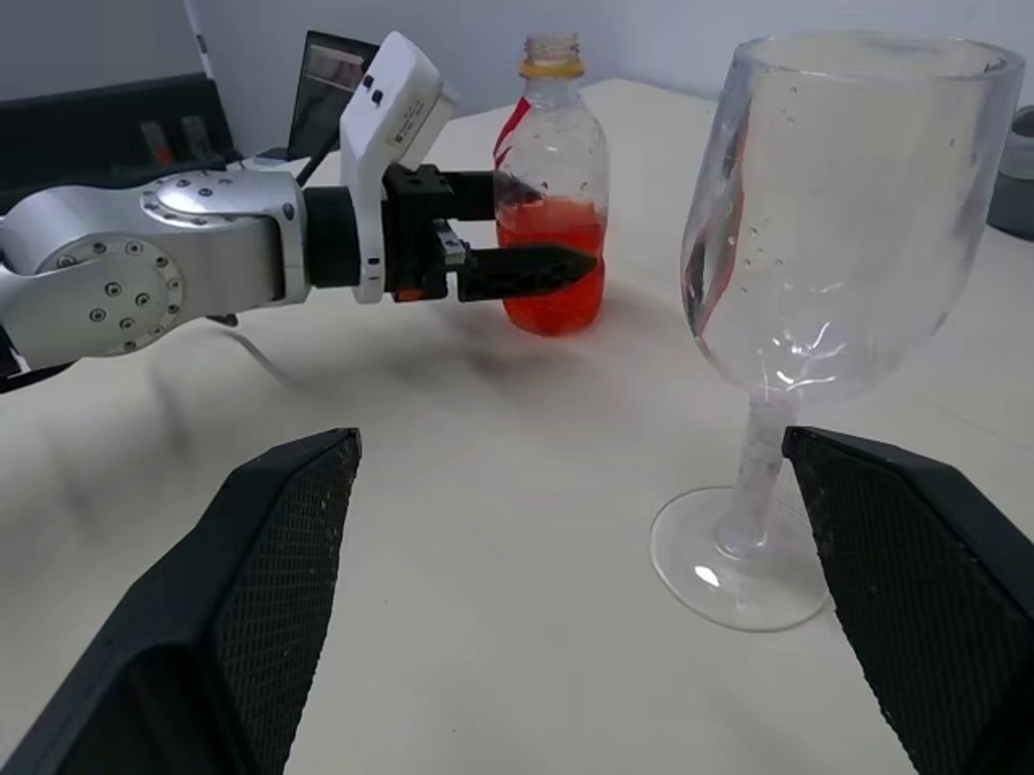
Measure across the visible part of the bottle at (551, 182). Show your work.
Physical span ≈ 15.6 cm
Edges: (551, 37), (551, 335)
Span in the image = 335 − 37 = 298 px
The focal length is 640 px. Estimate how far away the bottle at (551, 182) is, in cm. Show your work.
Distance from the camera = focal length × physical span / span in the image = 640 × 15.6 / 298 = 33.5 cm
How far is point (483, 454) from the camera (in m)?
0.312
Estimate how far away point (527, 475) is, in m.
0.298
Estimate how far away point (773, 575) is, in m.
0.243
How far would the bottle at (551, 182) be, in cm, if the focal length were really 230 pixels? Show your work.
Distance from the camera = focal length × physical span / span in the image = 230 × 15.6 / 298 = 12.0 cm
